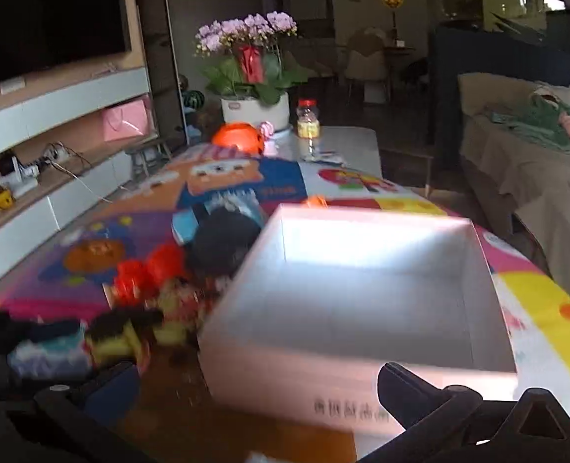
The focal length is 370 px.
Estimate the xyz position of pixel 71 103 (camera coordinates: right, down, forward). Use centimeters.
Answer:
(-121.2, -78.7, 180.7)

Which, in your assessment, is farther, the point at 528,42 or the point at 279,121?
the point at 528,42

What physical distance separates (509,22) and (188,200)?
234.6 centimetres

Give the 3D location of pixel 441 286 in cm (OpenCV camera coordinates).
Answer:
(15.8, 5.1, 34.5)

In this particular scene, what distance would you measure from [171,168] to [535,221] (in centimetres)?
89.8

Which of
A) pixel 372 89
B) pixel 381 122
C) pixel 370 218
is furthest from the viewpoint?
pixel 372 89

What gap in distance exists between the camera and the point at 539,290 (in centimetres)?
32.4

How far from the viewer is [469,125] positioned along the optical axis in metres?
1.652

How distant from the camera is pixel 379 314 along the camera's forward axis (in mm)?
320

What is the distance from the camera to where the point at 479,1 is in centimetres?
184.5

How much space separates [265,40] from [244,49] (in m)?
0.084

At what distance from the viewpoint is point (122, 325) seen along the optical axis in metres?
0.263

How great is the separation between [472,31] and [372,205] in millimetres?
1911

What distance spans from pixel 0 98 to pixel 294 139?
1.550 meters

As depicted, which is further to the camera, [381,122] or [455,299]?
[381,122]

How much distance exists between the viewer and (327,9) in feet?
16.408

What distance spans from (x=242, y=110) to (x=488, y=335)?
1.206 metres

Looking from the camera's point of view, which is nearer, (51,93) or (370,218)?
(370,218)

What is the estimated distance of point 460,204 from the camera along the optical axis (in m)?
1.662

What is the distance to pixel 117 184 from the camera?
217.1 centimetres

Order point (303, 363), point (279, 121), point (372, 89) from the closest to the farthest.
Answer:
point (303, 363) → point (279, 121) → point (372, 89)

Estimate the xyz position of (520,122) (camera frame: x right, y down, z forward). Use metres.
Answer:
(0.984, -0.484, 1.277)

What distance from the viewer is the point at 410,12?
14.370ft
